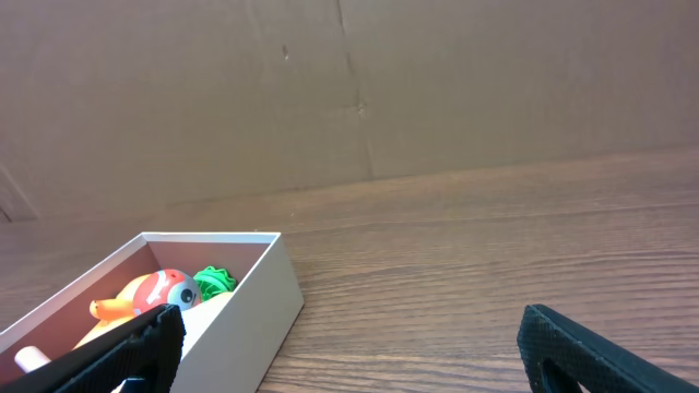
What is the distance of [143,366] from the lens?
0.080 metres

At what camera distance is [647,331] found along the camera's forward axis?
0.895 feet

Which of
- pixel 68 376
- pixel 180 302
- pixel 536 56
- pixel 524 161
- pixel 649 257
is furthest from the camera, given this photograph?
pixel 524 161

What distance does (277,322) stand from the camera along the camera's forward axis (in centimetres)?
32.4

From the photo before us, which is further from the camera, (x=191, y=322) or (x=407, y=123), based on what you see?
(x=407, y=123)

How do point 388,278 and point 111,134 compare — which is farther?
point 111,134

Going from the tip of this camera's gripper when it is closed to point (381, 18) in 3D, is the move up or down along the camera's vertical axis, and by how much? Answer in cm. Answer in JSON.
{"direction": "up", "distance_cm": 29.3}

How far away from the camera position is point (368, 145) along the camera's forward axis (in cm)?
61.0

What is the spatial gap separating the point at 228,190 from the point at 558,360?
27.12 inches

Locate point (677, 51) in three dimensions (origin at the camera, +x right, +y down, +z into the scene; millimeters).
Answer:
(441, -191, 469)

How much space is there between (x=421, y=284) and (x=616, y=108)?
41.1 cm

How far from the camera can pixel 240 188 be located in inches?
27.42

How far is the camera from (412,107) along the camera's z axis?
1.858 feet

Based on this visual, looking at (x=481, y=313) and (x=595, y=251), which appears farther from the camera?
(x=595, y=251)

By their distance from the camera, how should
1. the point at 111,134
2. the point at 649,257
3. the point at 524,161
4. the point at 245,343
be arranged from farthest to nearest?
the point at 111,134 → the point at 524,161 → the point at 649,257 → the point at 245,343

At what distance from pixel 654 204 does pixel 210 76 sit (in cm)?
65.7

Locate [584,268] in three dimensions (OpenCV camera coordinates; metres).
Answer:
(0.234, 0.071, 0.344)

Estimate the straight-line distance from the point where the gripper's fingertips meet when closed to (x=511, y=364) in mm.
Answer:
239

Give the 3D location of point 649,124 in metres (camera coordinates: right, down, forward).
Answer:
(0.446, -0.103, 0.517)

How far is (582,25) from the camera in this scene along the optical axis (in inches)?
18.62

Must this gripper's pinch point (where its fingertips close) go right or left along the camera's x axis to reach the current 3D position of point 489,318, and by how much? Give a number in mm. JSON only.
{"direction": "right", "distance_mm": 129}

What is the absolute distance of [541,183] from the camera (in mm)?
504

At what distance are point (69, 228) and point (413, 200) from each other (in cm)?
71.9

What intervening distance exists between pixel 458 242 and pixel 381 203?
0.158m

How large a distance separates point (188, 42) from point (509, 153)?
556 mm

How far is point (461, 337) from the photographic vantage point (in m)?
0.303

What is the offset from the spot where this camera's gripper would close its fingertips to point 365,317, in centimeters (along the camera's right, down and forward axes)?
(1.9, 8.5, 25.3)
